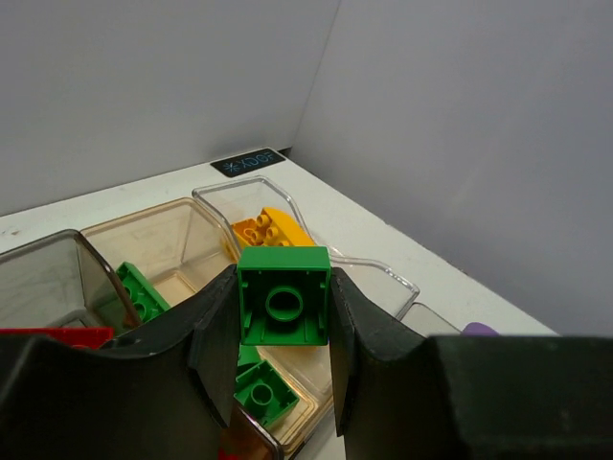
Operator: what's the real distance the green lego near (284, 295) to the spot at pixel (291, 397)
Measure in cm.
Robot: About 10.3 cm
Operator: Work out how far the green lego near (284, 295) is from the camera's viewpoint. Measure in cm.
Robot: About 14.0 cm
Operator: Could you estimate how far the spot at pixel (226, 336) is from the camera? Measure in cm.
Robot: About 10.7 cm
